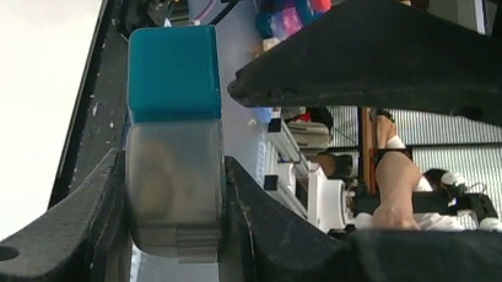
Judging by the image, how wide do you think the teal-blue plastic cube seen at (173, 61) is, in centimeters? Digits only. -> 2.2
